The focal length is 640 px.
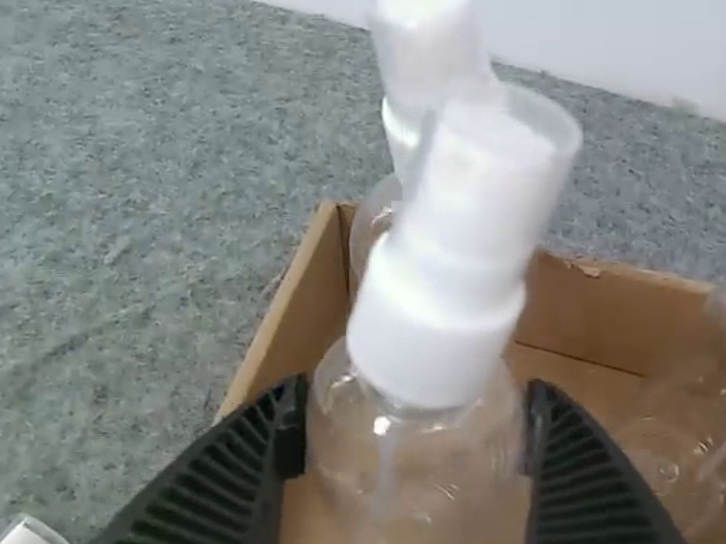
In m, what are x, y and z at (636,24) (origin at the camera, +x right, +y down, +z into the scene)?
(0.124, -0.113, 0.285)

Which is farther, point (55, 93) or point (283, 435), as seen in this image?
point (55, 93)

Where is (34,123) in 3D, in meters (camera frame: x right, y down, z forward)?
(-0.143, -0.065, 0.285)

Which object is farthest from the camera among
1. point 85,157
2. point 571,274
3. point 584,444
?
point 85,157

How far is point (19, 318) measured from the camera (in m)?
0.230

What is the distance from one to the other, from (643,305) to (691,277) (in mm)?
67

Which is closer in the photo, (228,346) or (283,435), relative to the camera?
(283,435)

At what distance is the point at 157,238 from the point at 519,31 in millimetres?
197

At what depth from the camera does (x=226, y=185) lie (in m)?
0.266

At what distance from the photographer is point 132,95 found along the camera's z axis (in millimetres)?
296

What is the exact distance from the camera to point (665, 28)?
0.923 feet

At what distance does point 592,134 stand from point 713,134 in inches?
2.16

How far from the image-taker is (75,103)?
0.958 feet

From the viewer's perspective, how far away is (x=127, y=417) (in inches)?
8.24

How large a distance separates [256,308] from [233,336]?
0.044ft

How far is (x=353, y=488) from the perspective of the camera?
0.121 metres

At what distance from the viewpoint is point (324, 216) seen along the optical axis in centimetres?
19.9

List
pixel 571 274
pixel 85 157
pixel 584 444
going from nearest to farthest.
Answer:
pixel 584 444 < pixel 571 274 < pixel 85 157

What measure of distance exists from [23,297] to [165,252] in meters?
0.051

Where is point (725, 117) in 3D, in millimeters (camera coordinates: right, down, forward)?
(172, -73, 296)

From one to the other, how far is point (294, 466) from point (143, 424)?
0.343ft

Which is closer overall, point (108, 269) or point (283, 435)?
point (283, 435)

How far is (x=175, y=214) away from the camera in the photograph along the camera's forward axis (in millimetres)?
257
